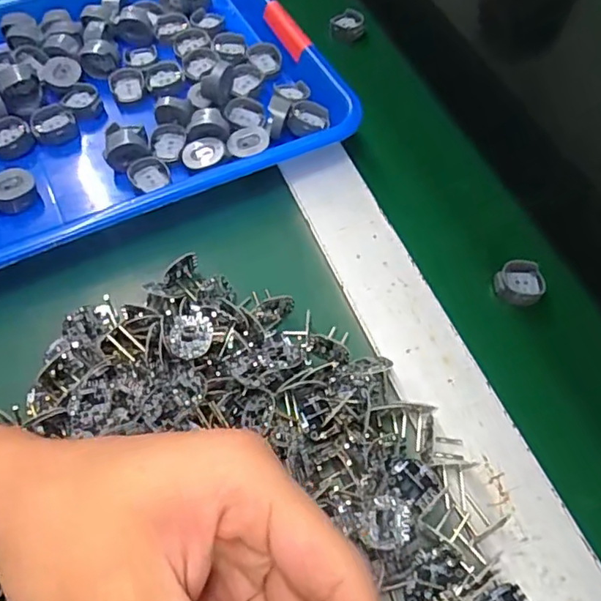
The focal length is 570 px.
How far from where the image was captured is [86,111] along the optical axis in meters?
0.400

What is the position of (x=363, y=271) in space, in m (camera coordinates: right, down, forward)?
(0.039, -0.018, 0.348)

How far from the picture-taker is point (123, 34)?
439mm

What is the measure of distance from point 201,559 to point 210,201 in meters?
0.264

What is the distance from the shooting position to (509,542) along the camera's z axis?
0.889 feet

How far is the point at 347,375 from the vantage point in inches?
11.72

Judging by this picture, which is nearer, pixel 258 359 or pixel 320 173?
pixel 258 359

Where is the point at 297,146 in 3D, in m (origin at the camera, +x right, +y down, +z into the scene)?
(-0.002, -0.099, 0.363)

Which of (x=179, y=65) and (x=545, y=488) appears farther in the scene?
(x=179, y=65)

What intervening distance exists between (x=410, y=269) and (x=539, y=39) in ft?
3.990

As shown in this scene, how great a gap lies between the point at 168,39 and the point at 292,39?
97 millimetres

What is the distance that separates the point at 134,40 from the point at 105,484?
394 millimetres

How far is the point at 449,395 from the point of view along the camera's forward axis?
309 mm

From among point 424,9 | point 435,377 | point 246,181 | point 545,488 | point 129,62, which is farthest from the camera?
point 424,9

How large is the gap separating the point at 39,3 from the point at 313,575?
477mm

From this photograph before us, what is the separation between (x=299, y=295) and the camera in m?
0.334

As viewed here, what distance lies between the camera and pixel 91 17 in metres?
0.430

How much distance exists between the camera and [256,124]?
1.293 feet

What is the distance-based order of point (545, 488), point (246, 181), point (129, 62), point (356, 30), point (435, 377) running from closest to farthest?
point (545, 488) < point (435, 377) < point (246, 181) < point (129, 62) < point (356, 30)

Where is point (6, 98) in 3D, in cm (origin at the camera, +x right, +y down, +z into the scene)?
(-20.7, -14.3, 39.5)

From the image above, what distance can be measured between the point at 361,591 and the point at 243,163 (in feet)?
0.890

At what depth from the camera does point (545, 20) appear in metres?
1.252
